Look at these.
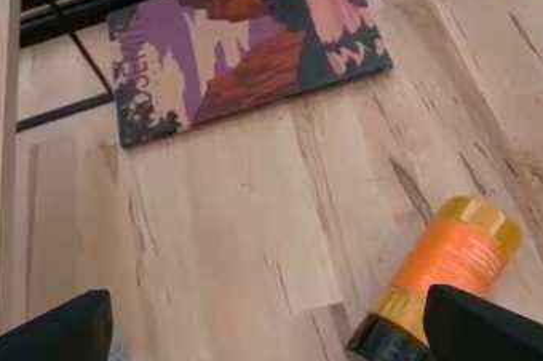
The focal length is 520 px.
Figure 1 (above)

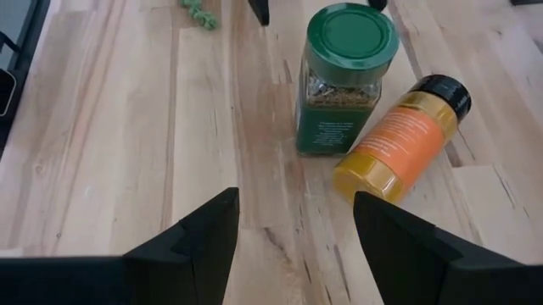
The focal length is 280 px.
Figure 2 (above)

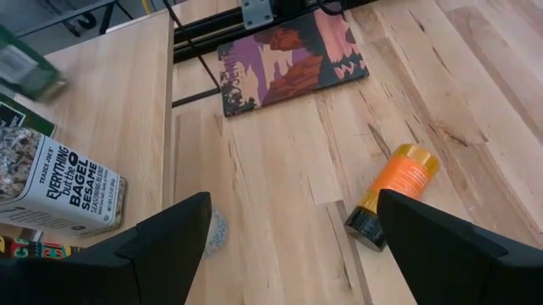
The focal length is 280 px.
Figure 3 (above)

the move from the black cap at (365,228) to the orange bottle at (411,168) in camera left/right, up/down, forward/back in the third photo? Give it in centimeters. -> right 5.1, then up 5.7, then forward 1.3
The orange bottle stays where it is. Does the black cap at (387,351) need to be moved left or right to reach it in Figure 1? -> right
